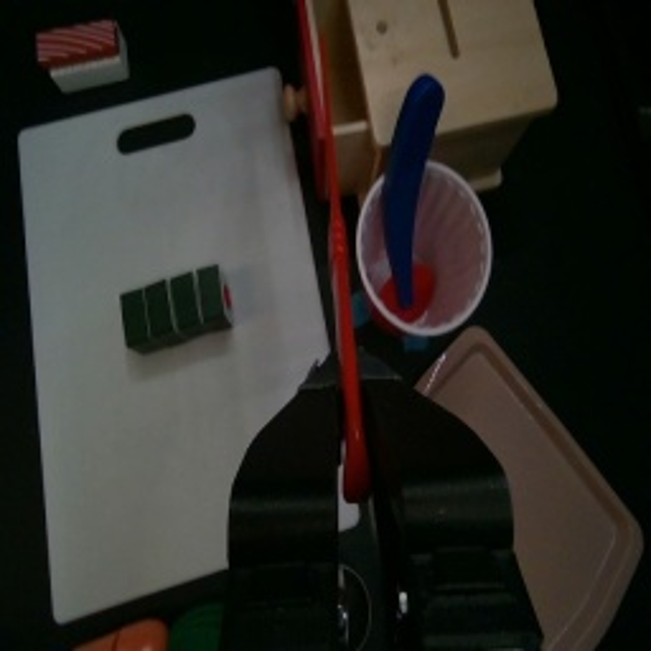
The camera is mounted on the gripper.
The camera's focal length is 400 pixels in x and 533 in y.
Prompt: how far away is the point at (148,153) from the camera in this shot
Response: 44.0 centimeters

Prompt: Does the camera see the point at (47,148) at a greater distance than the point at (395,433)? Answer yes or no.
Response: yes

Prompt: Please tell me whether the point at (321,540) or the point at (31,26) is farther from the camera.
Response: the point at (31,26)

Prompt: How far from the camera would you say the point at (29,39) is?
Response: 47.7 centimeters

Prompt: Find the distance between the point at (616,593) and the camera.
Response: 33.2 centimeters

Prompt: Please estimate how far the point at (321,540) lies from the point at (29,39).
Response: 61.5 centimeters

